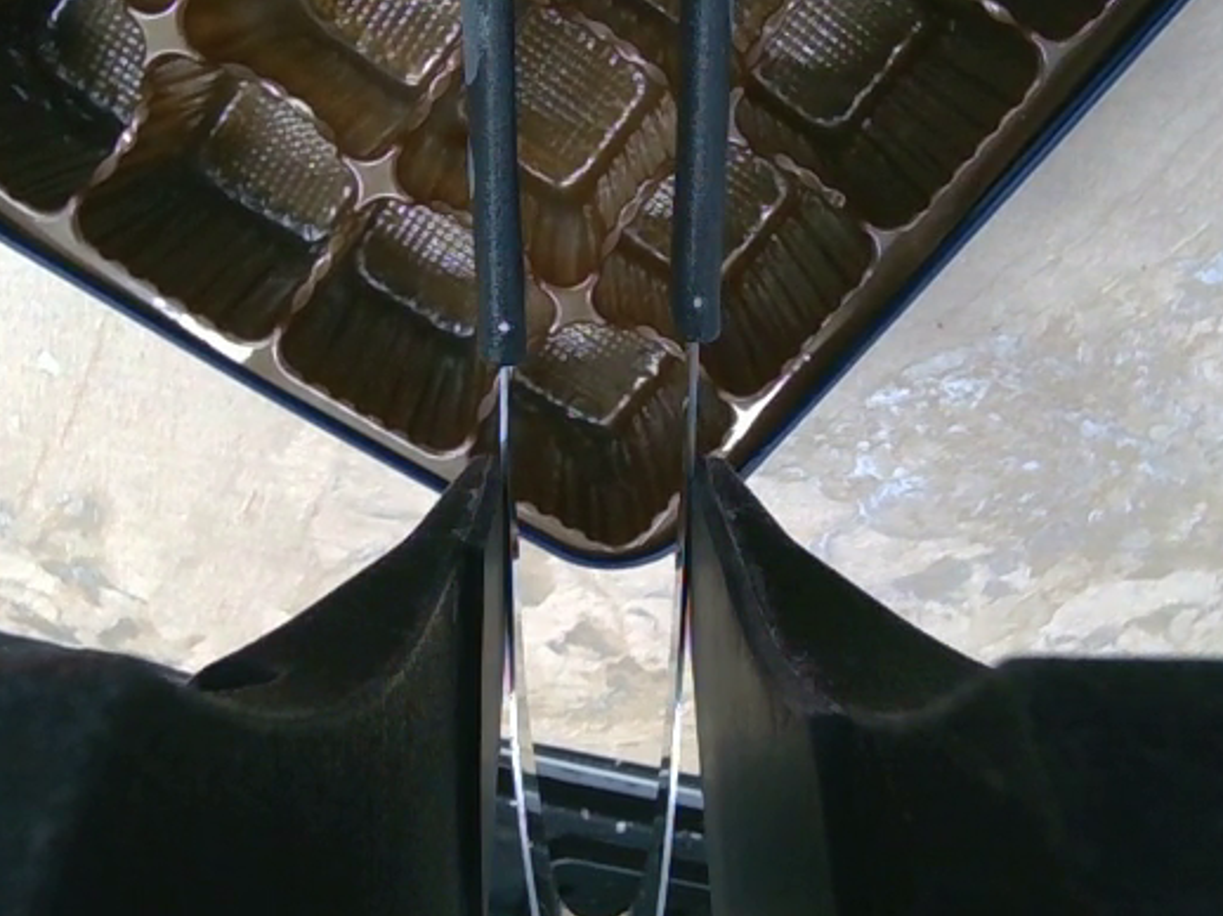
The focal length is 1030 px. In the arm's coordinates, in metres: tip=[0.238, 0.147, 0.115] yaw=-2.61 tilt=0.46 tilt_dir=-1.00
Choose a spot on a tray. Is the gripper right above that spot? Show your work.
Tray: pixel (12, 60)
Where the gripper would land: (610, 292)
Gap right in the picture ≈ -0.120 m
Gap up in the picture ≈ 0.047 m
Picture right, in the arm's axes = (cos(yaw), sin(yaw)) = (cos(-2.61), sin(-2.61)) = (-0.862, -0.507)
Picture up, in the arm's axes = (-sin(yaw), cos(yaw)) = (0.507, -0.862)
Move = gap right · picture right + gap up · picture up = -0.120 · (-0.862, -0.507) + 0.047 · (0.507, -0.862) = (0.127, 0.020) m
New position = tip + move = (0.238, 0.147) + (0.127, 0.020) = (0.365, 0.167) m
Length of the move = √(0.127² + 0.020²) = 0.129 m
Lined up (within 0.02 m)? 0.129 ≥ 0.02, so no
